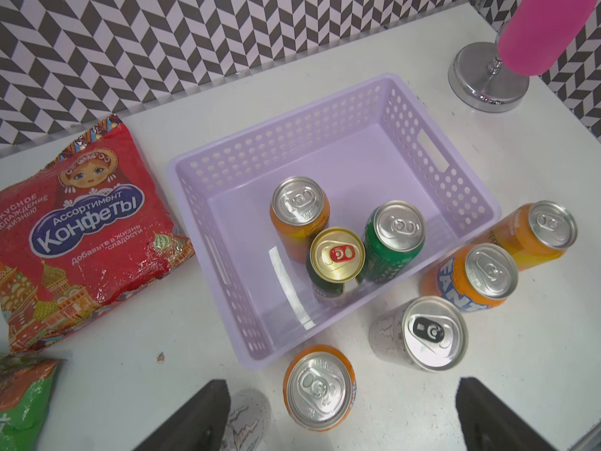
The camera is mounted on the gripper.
<question>please estimate depth for the chrome stand at (488,82)</question>
<answer>~18.0 inches</answer>
<question>Can you tell me which is farther away, the lavender basket at (280,124) or the orange can at (299,206)?</question>
<answer>the lavender basket</answer>
<question>please estimate depth for the dark green gold-topped can at (337,253)</question>
<answer>~10.0 inches</answer>
<question>Quick one: depth of the spot at (312,319)?</question>
<answer>~13.0 inches</answer>
<question>Estimate the true distance between the spot at (294,146) and the dark green gold-topped can at (337,253).</question>
<answer>~8.5 inches</answer>
<question>What distance is the spot at (235,326) from the camera at?</question>
<answer>~10.3 inches</answer>
<question>What distance is there between the orange can at (299,206) and the spot at (215,435)?</question>
<answer>~8.2 inches</answer>
